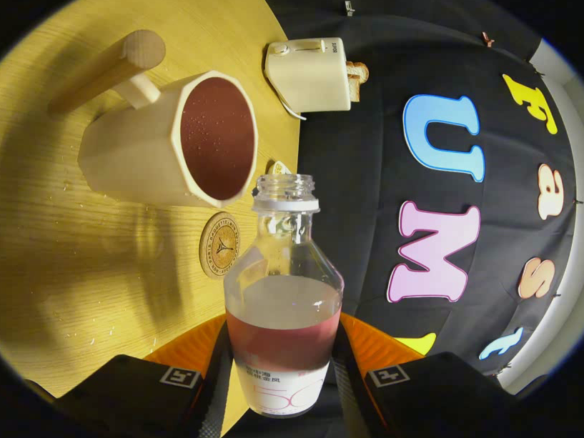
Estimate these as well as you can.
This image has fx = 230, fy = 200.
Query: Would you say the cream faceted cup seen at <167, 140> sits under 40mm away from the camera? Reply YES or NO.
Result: NO
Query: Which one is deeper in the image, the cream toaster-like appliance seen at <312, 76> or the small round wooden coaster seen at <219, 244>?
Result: the cream toaster-like appliance
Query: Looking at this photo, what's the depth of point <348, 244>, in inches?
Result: roughly 26.3in
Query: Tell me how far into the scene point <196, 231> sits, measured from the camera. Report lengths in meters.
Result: roughly 0.233m
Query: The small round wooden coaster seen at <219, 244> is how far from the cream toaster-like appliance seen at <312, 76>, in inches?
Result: roughly 14.0in
